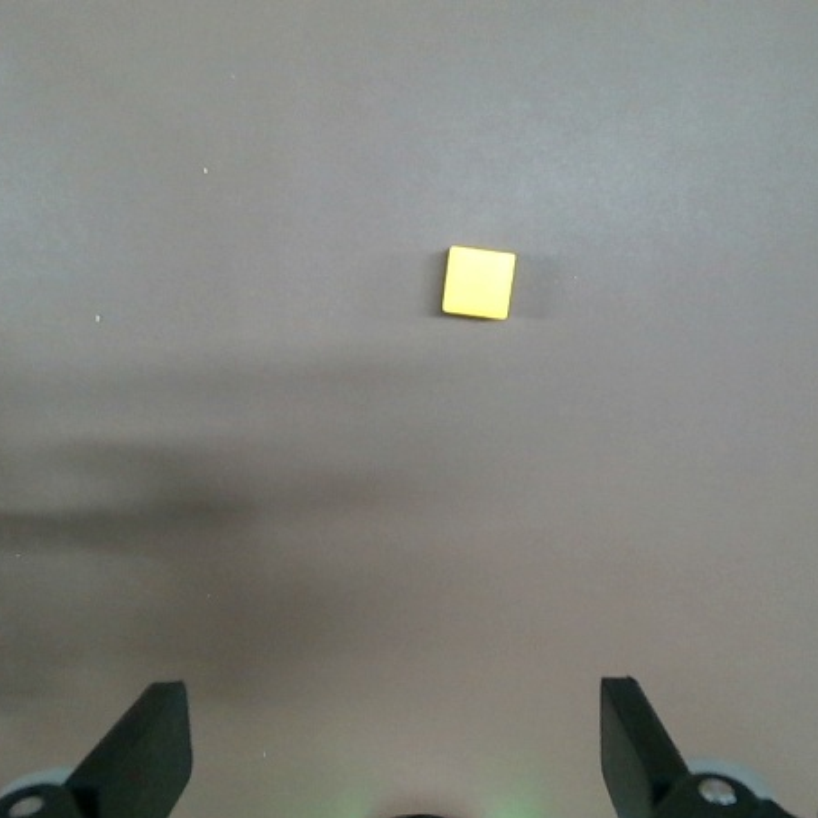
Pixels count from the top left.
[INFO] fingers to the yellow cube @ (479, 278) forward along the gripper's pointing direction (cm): 39
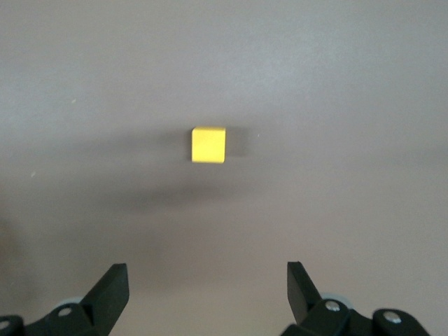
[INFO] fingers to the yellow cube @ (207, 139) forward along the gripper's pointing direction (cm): 27
